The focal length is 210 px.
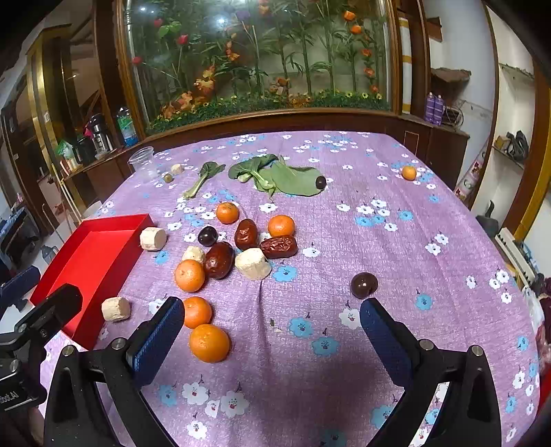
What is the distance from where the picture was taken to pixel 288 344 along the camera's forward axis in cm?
17.3

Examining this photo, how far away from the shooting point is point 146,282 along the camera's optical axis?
0.241 metres

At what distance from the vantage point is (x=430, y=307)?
0.563 ft

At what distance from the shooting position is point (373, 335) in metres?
0.086

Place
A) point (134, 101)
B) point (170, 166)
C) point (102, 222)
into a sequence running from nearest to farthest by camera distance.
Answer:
point (102, 222) → point (170, 166) → point (134, 101)

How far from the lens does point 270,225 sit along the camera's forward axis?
0.266 m

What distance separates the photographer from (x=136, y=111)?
107.0 centimetres

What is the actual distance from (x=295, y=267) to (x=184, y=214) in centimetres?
21.8

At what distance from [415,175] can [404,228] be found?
0.179 meters

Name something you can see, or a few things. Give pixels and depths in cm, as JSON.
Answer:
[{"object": "orange", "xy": [209, 343], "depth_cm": 15.4}, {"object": "lone dark plum", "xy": [363, 284], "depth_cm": 18.9}, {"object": "red tray", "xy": [93, 261], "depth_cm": 28.0}]

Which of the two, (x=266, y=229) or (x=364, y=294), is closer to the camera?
(x=364, y=294)

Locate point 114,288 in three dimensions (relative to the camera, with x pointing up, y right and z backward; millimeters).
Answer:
(-70, -215, -222)

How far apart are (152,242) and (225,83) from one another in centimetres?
126.0

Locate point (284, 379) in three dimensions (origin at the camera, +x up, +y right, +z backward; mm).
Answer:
(-119, 10, -148)

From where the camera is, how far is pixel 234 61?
0.942 metres

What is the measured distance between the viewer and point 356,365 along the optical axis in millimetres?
148

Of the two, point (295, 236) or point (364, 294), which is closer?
point (364, 294)

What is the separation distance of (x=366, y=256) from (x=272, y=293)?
12.1 cm
